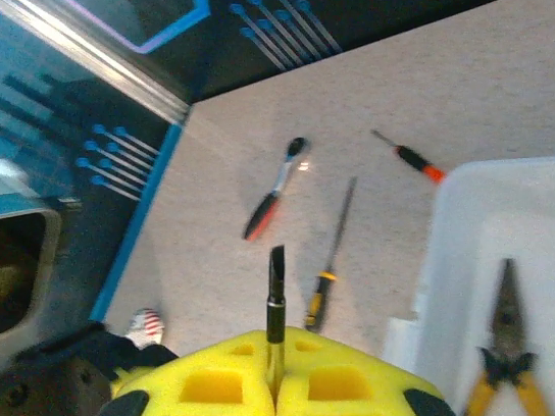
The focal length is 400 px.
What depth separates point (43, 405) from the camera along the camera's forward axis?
0.418ft

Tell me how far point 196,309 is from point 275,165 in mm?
221

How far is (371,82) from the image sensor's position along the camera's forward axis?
489mm

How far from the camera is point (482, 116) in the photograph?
0.37m

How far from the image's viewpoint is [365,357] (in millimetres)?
75

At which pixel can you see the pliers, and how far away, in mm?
(508, 363), 268 mm

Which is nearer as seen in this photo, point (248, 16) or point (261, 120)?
point (248, 16)

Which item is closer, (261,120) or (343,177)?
(343,177)

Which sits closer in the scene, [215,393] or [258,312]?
[215,393]

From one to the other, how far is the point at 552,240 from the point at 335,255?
0.19 metres

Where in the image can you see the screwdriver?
(275, 292)

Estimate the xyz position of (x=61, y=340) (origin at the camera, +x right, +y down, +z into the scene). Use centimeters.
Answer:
(-8.1, 5.0, 14.9)

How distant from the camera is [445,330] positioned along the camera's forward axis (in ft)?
0.92

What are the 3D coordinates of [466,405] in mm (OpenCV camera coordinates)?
(128, 134, 274)

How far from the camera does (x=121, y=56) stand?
0.75 metres

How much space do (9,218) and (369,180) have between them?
367 mm

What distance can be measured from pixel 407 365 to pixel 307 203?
250mm

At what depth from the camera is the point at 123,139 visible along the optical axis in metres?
0.80

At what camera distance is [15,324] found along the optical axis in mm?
120
